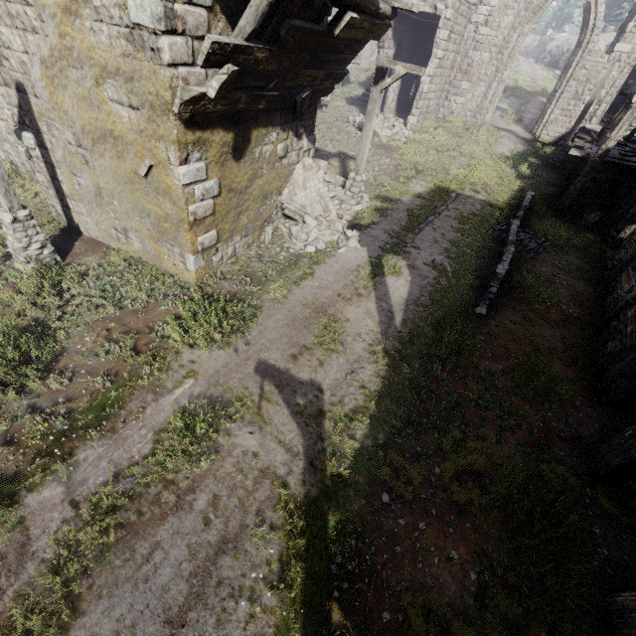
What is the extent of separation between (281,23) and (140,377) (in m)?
7.14

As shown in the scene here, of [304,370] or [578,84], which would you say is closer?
[304,370]

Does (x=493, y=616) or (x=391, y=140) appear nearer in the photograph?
(x=493, y=616)

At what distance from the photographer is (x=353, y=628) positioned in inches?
165

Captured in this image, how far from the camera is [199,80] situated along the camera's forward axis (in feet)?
20.2

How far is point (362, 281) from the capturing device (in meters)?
9.29

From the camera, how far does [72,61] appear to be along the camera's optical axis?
21.1ft

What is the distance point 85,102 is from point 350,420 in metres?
8.75

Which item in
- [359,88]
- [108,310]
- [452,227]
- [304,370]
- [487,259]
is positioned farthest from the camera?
[359,88]

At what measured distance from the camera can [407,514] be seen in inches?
207

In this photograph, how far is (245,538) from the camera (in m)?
4.64

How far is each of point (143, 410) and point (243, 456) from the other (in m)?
2.09

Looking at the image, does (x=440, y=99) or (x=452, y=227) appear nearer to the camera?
(x=452, y=227)

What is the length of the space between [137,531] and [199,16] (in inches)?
334

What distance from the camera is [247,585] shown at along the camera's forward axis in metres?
4.28

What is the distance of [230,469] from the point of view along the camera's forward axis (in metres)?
5.30

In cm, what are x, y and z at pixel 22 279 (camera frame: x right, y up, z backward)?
(-732, 95, -788)

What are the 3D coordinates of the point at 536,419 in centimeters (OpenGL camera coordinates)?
(466, -218, -679)

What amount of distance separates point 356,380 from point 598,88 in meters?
20.7

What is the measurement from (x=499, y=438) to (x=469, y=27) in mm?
26250

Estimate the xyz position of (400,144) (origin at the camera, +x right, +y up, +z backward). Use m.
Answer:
(4.82, 10.08, -18.48)

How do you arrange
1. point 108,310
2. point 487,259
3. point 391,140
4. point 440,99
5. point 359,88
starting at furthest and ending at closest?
point 359,88
point 440,99
point 391,140
point 487,259
point 108,310

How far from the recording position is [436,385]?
282 inches
